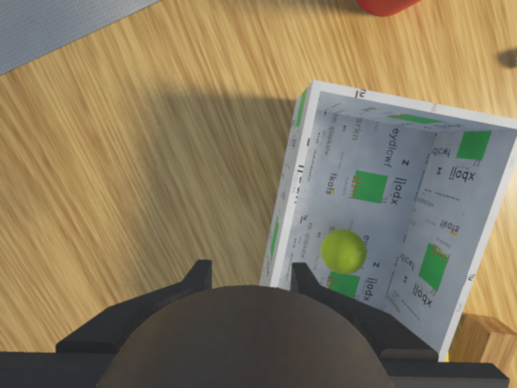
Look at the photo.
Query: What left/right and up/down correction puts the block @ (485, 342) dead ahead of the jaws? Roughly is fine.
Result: The horizontal and vertical correction to target the block @ (485, 342) is 22 centimeters right and 12 centimeters down.
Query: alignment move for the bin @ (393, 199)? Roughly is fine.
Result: The sideways and vertical offset from the gripper's axis to the bin @ (393, 199) is 13 centimeters right and 1 centimeter up.
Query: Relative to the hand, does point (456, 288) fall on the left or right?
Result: From the hand's current position, point (456, 288) is to the right.
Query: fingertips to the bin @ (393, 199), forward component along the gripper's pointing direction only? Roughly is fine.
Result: Only counting the approach direction, the bin @ (393, 199) is forward of the fingertip plane by 13 centimeters.
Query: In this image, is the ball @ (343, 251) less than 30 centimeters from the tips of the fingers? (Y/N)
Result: Y
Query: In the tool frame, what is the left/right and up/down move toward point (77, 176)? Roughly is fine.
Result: To aim the arm at point (77, 176), jog it 17 centimeters left and 3 centimeters up.
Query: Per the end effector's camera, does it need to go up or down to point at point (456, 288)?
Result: The gripper, to aim squarely at point (456, 288), must move in the image down.
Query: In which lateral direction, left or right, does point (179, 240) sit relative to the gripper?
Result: Relative to the gripper, point (179, 240) is on the left.
